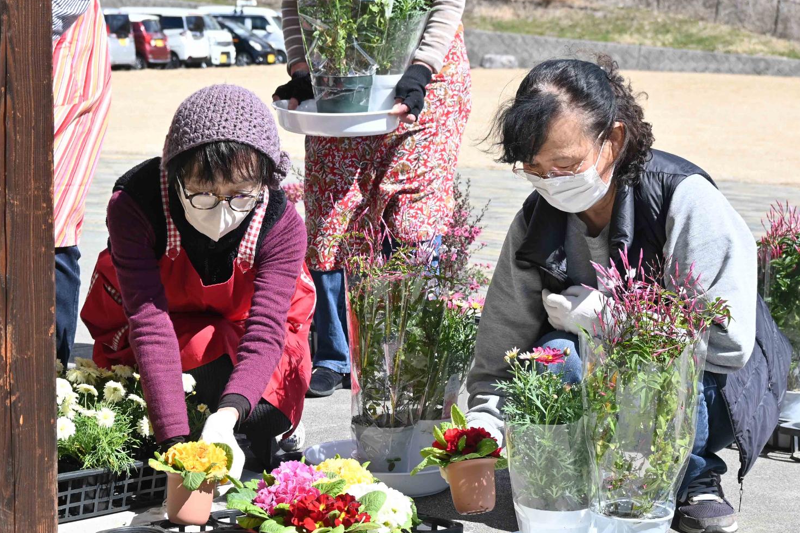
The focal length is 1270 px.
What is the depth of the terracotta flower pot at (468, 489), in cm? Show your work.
Endpoints: (440, 470), (494, 470)
Real size ≈ 13.4 cm
Apparent size = 494 - 440 = 54 px
Distance from the camera = focal length · real size / apparent size = 1270 · 13.4 / 54 = 315.1 cm
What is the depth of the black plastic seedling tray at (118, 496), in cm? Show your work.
Endpoints: (57, 498), (166, 478)
Real size ≈ 28.6 cm
Apparent size = √((166 - 57)² + (498 - 478)²) = 111 px
Distance from the camera = focal length · real size / apparent size = 1270 · 28.6 / 111 = 327.2 cm
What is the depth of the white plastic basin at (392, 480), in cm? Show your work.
Endpoints: (311, 445), (444, 490)
Real size ≈ 38.7 cm
Apparent size = √((444 - 311)² + (490 - 445)²) = 140 px
Distance from the camera = focal length · real size / apparent size = 1270 · 38.7 / 140 = 351.1 cm
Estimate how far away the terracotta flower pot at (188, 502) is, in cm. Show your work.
Endpoints: (179, 474), (179, 524)
Real size ≈ 11.7 cm
Apparent size = 524 - 474 = 50 px
Distance from the camera = focal length · real size / apparent size = 1270 · 11.7 / 50 = 297.2 cm
